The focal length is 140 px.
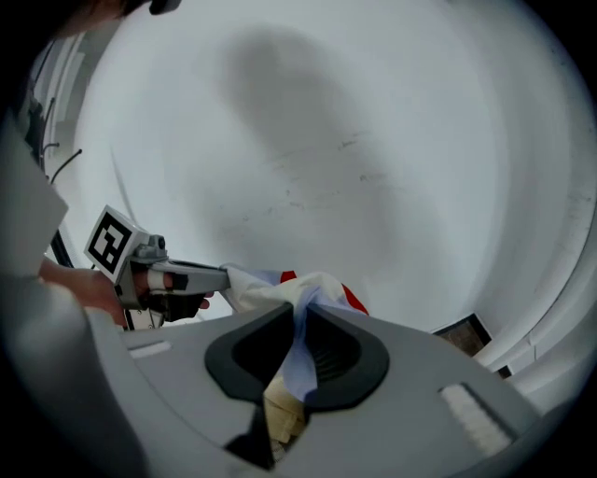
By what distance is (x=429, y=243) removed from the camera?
1.058 feet

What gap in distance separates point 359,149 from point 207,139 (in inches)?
14.72

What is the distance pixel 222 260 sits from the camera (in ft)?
1.385

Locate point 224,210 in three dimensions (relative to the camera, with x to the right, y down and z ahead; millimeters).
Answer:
(-215, -68, 353)

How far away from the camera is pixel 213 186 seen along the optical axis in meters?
0.329

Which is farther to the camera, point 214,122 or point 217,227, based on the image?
point 217,227

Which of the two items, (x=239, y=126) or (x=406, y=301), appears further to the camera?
(x=406, y=301)

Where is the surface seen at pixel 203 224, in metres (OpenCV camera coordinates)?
(-0.303, -0.033, 0.379)

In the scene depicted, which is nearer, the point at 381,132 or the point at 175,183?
the point at 381,132

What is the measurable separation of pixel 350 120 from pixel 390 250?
0.330 meters

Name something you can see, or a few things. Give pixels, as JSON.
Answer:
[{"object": "garment", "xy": [285, 286]}]

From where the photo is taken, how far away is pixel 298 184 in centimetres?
30.4

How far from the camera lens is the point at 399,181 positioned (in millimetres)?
273

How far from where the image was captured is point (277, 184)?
310 millimetres

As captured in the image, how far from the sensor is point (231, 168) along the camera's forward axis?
0.307m

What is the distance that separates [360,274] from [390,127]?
0.378 m

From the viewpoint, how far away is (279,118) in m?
0.253

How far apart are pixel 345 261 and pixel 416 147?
1.094ft
